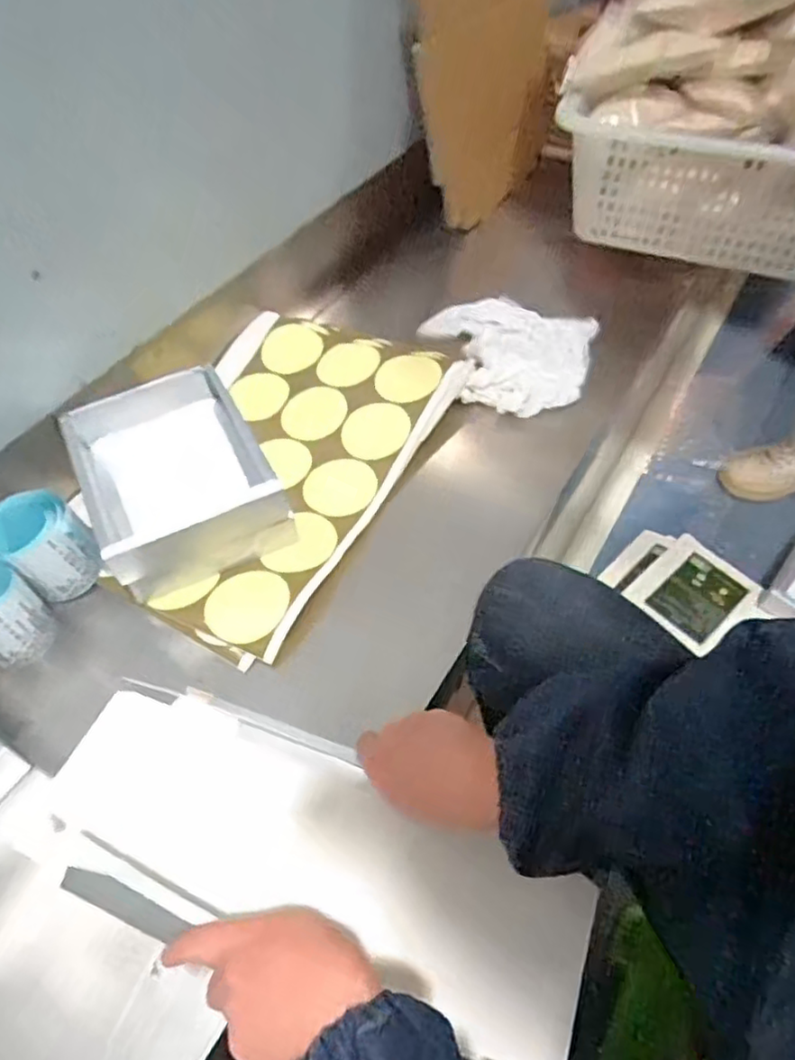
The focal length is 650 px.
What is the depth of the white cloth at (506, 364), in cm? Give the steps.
Opposite edges: (416, 333), (587, 373)
Real size ≈ 21.2 cm
Apparent size = √((587 - 416)² + (373 - 333)²) = 176 px
Distance from the camera = focal length × real size / apparent size = 650 × 21.2 / 176 = 78.3 cm
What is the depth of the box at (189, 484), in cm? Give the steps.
Opposite edges: (138, 385), (213, 574)
Real size ≈ 20.5 cm
Apparent size = √((213 - 138)² + (574 - 385)²) = 203 px
Distance from the camera = focal length × real size / apparent size = 650 × 20.5 / 203 = 65.6 cm
